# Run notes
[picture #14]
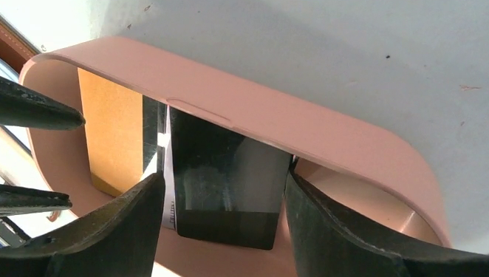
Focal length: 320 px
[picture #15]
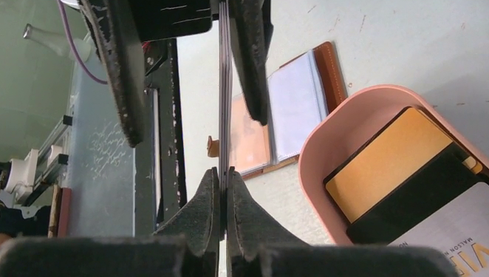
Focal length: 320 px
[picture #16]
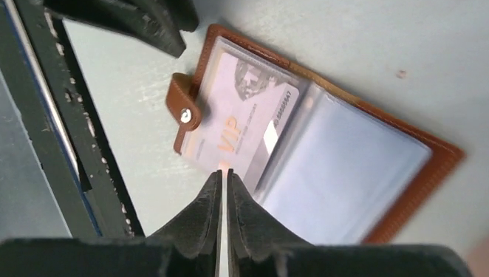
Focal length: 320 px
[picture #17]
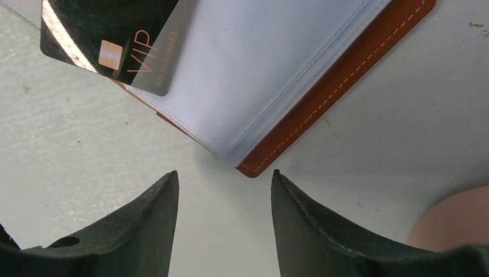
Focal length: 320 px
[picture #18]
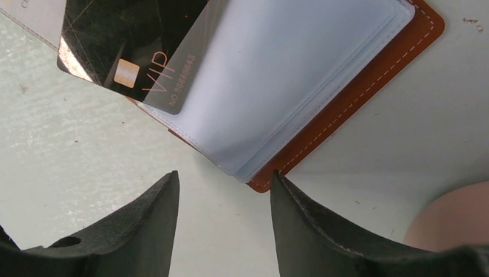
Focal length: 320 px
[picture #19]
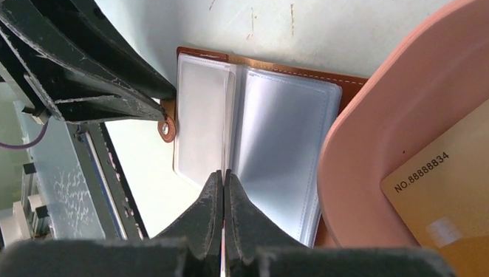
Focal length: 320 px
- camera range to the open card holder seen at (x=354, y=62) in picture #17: 0.126 m
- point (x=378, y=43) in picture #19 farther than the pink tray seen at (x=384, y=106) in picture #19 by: 0.025 m
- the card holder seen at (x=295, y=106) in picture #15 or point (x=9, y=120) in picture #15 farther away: point (x=9, y=120) in picture #15
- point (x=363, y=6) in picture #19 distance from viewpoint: 0.140 m
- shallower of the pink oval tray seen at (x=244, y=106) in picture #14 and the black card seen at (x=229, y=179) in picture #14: the pink oval tray
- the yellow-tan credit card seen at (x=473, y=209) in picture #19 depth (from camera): 0.112 m
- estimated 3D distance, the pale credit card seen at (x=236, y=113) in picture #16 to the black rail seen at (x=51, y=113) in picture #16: 0.232 m
